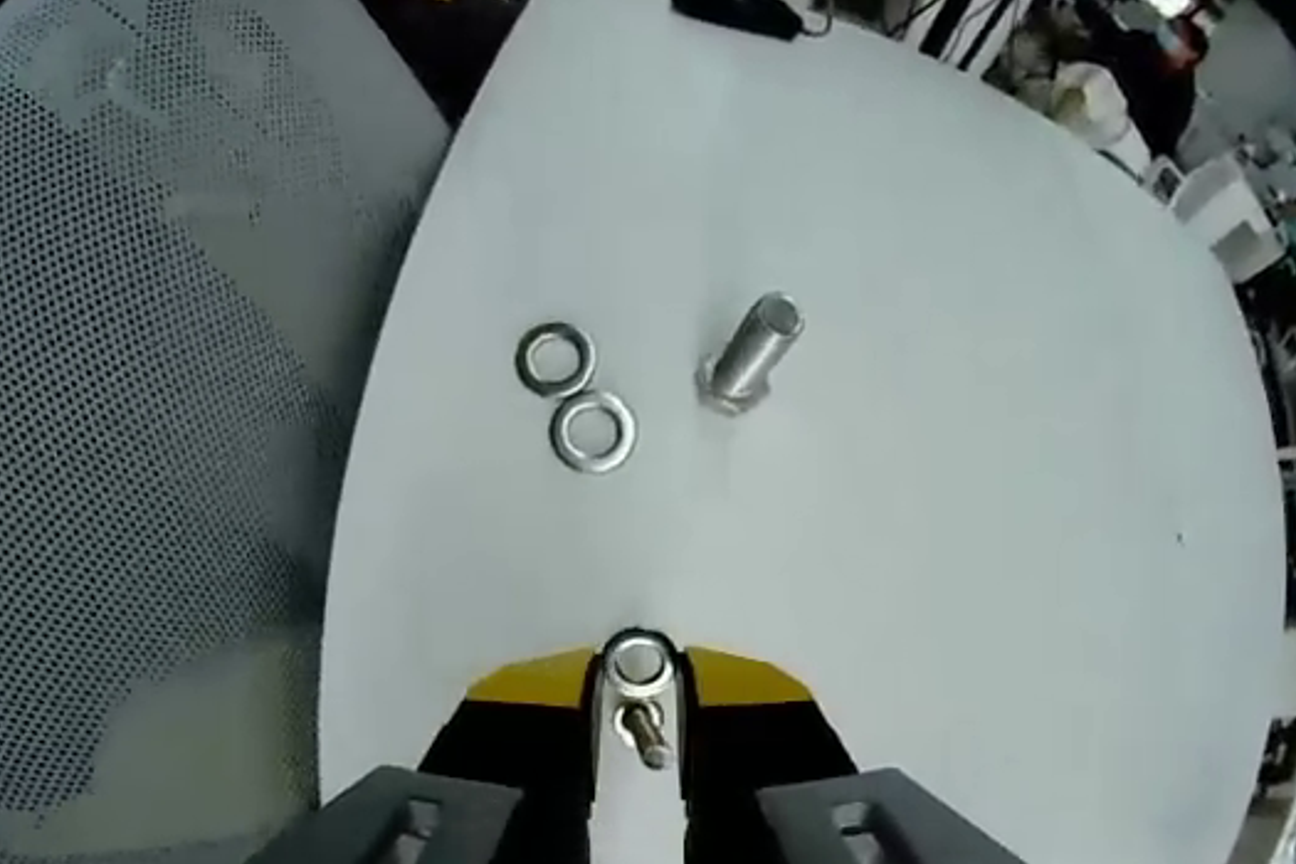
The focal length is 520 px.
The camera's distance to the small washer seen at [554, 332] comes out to 236 mm.
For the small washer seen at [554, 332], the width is 36 mm.
